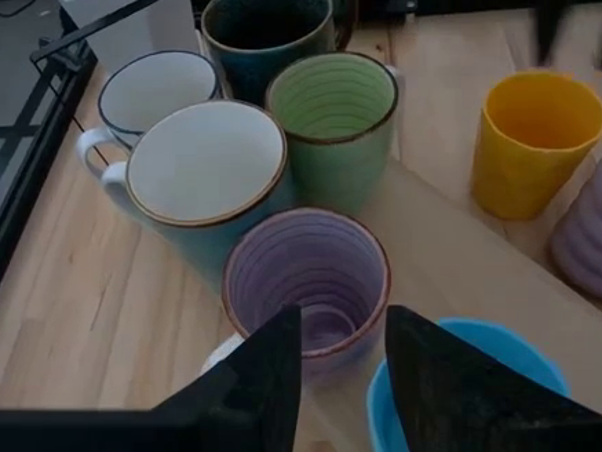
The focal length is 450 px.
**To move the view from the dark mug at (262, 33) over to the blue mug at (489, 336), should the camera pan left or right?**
right

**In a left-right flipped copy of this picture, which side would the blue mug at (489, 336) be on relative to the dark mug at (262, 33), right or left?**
left

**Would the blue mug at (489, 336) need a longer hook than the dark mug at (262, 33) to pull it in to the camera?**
no

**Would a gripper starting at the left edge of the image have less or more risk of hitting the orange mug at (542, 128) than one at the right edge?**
less

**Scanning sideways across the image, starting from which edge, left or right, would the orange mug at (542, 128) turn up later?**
left

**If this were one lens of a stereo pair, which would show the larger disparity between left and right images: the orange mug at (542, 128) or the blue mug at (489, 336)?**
the blue mug

